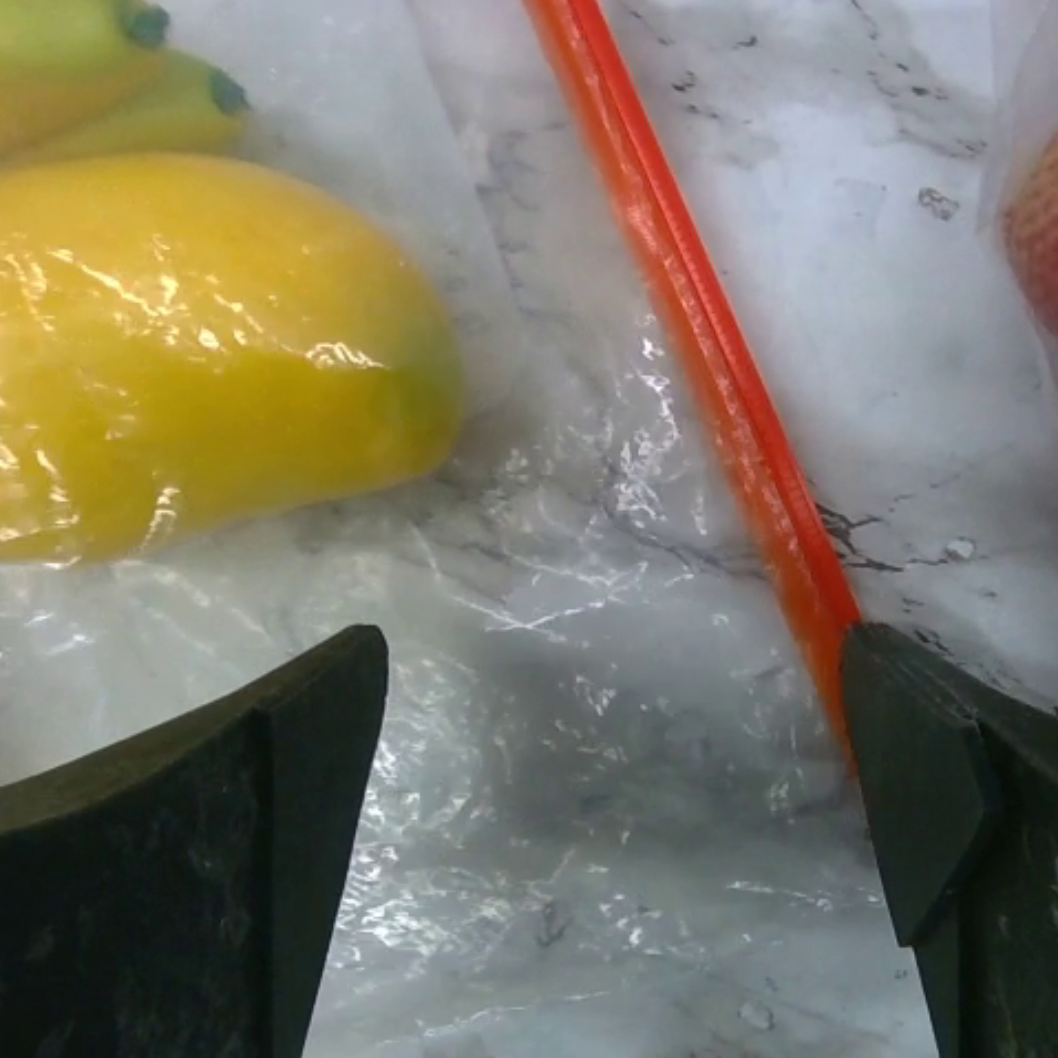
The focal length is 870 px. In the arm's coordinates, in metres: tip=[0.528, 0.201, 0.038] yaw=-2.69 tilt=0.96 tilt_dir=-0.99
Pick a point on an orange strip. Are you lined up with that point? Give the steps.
Orange strip: at (575, 36)
Spot straight below the gripper: (630, 634)
Error right in the image: about -0.007 m
Error up in the image: about 0.111 m
Image right, in the arm's axes = (cos(yaw), sin(yaw)) = (cos(-2.69), sin(-2.69)) = (-0.900, -0.436)
Image up, in the arm's axes = (-sin(yaw), cos(yaw)) = (0.436, -0.900)
Move = error right * image right + error up * image up = -0.007 * (-0.900, -0.436) + 0.111 * (0.436, -0.900) = (0.055, -0.097) m
New position = tip + move = (0.528, 0.201) + (0.055, -0.097) = (0.583, 0.104) m
Distance to move = sqrt(0.055^2 + (-0.097)^2) = 0.112 m
Lined up (within 0.02 m)? 0.112 >= 0.02, so no
